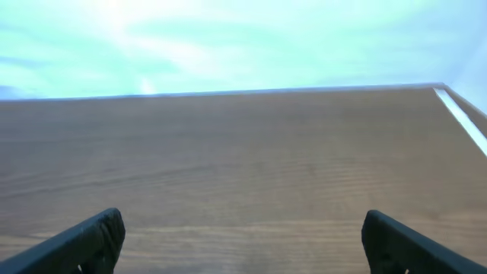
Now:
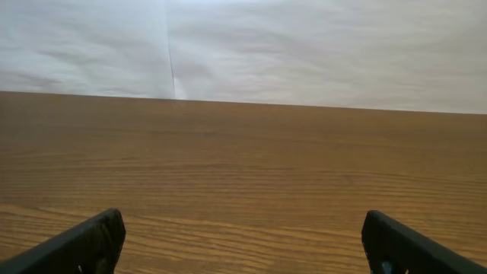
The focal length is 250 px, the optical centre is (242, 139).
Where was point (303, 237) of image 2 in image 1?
[270, 230]
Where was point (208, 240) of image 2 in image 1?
[190, 245]
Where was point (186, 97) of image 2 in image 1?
[152, 91]
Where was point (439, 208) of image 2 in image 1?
[381, 188]
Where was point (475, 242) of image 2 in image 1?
[404, 215]
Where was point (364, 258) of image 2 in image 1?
[319, 242]
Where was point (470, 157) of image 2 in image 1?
[412, 133]
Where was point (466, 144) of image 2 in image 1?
[411, 119]
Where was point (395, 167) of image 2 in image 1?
[349, 151]
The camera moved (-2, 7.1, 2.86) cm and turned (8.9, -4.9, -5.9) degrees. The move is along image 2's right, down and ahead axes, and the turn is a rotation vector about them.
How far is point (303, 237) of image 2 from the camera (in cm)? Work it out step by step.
Same point in image 1: (270, 230)
Lens distortion: small
With the camera's turn undone = (270, 230) rotated by (-8.9, 4.9, 5.9) degrees = (282, 282)
Disparity in y = 282 − 237 = 45 px
Pixels from centre = 282 − 139 = 143 px
Depth = (focal length × move down − pixels from centre × move ahead) ÷ disparity = (250 × 7.1 − 143 × 2.86) ÷ 45 = (1775 − 408.98) ÷ 45 = 1366.02 ÷ 45 = 30.4 cm
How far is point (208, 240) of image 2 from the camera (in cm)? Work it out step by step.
Same point in image 1: (190, 245)
Lens distortion: small
With the camera's turn undone = (190, 245) rotated by (-8.9, 4.9, 5.9) degrees = (195, 287)
Disparity in y = 287 − 240 = 47 px
Pixels from centre = 287 − 139 = 148 px
Depth = (focal length × move down − pixels from centre × move ahead) ÷ disparity = (250 × 7.1 − 148 × 2.86) ÷ 47 = (1775 − 423.28) ÷ 47 = 1351.72 ÷ 47 = 28.8 cm
